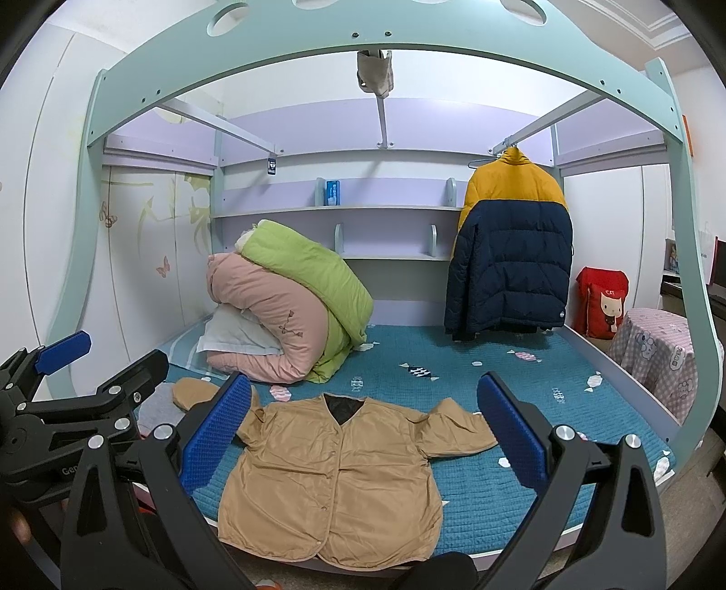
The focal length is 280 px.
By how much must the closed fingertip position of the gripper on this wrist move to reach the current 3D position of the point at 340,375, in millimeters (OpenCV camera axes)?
(-84, 269, 977)

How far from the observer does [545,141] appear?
51.84 inches

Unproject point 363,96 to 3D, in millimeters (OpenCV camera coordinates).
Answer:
(14, -1244, 1376)

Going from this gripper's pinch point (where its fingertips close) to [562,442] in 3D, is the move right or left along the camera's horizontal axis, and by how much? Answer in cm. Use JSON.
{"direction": "right", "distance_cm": 6.2}

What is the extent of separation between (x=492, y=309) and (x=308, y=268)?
2.915ft

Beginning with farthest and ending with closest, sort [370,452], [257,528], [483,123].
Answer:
1. [483,123]
2. [370,452]
3. [257,528]

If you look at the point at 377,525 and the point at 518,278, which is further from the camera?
the point at 518,278

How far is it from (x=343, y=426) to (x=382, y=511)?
0.319 meters

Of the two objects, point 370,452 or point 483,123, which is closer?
point 370,452

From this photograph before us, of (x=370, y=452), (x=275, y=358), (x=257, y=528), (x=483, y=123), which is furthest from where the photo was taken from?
(x=483, y=123)

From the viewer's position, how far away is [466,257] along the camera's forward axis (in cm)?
129.1

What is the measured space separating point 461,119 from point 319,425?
1721 mm

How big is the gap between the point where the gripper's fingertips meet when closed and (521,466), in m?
0.082

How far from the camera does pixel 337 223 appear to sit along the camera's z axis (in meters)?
1.558

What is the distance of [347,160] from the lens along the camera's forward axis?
150.2 cm

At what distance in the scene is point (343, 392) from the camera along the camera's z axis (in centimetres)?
98.1

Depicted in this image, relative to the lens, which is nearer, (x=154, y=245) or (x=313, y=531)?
(x=313, y=531)

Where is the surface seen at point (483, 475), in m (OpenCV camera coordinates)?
(0.312, 0.448, 0.558)

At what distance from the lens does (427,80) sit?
1292 mm

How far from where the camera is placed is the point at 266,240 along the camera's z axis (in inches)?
45.64

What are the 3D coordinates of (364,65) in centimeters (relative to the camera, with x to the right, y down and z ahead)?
(0.9, -73.9, 65.0)

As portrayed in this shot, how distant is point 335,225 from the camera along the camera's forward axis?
5.127ft

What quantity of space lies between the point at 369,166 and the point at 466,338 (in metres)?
1.098

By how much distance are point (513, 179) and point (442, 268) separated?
65.4 cm

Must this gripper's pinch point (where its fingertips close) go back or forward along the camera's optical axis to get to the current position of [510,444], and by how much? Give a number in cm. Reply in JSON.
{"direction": "back", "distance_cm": 4.6}

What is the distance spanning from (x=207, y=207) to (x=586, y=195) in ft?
8.089

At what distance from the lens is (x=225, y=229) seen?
5.463 ft
